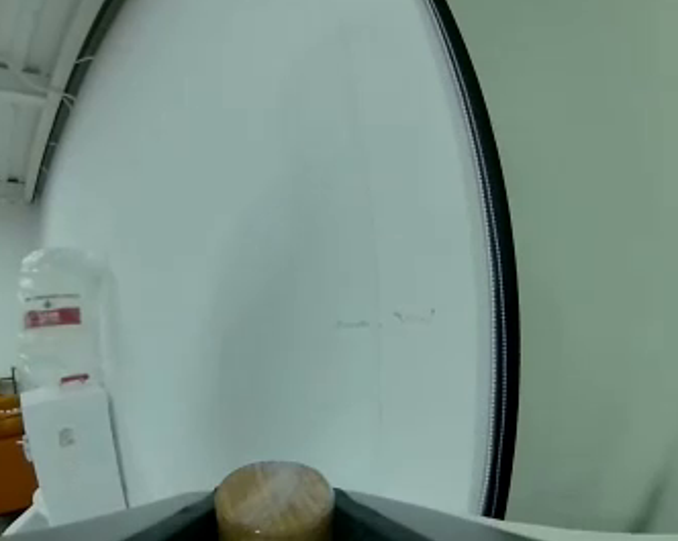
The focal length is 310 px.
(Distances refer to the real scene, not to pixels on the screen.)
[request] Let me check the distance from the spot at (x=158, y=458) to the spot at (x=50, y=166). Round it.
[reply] roughly 127 inches
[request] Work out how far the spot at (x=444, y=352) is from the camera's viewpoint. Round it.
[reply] roughly 11 inches
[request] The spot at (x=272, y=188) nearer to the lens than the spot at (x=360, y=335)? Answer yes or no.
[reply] no
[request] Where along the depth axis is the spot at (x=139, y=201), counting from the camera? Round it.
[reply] roughly 28 inches
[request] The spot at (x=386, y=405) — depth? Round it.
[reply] roughly 12 inches
